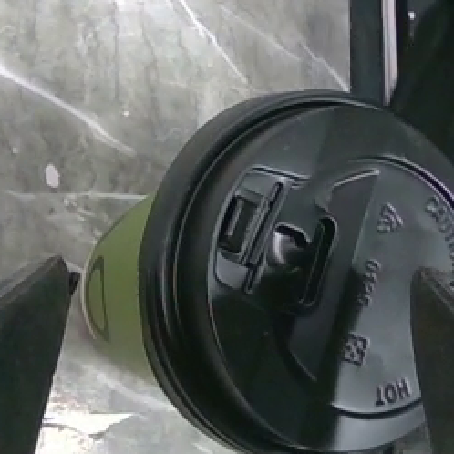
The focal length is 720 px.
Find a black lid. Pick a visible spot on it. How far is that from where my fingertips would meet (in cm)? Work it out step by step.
Where the fingertips would meet: at (237, 282), depth: about 14.9 cm
Black lid: at (314, 203), depth: about 15.3 cm
Ahead = object depth - fingertip depth = 15.3 - 14.9 = 0.4 cm
Right of the fingertips: about 1.6 cm
Down from the fingertips: about -1.6 cm
Straight-line distance = sqrt(ahead^2 + right^2 + down^2) = sqrt(0.4^2 + 1.6^2 + (-1.6)^2) = 2.3 cm
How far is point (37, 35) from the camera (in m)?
0.26
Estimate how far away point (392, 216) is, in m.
0.16
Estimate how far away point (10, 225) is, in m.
0.24
